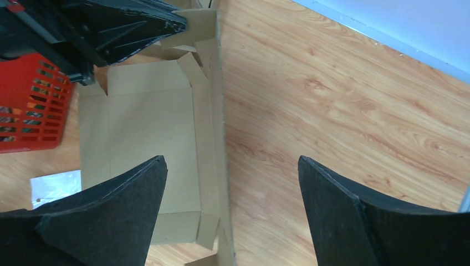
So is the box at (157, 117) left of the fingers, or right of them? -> left
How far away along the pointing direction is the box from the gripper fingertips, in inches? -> 10.4
